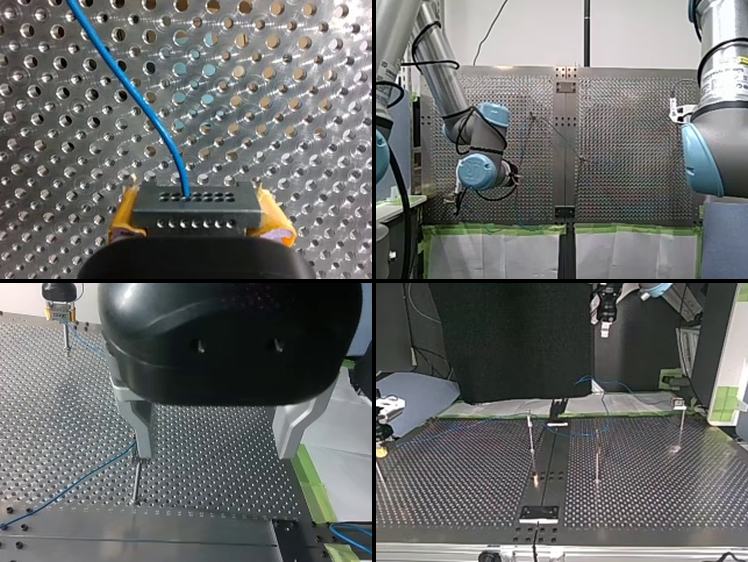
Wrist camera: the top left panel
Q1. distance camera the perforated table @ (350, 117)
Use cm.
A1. Around 24.1 cm.

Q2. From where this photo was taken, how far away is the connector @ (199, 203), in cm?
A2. I'd say 11.2 cm.

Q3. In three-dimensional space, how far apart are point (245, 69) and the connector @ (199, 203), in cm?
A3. It's about 14.4 cm.

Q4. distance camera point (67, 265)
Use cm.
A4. Close to 29.3 cm.

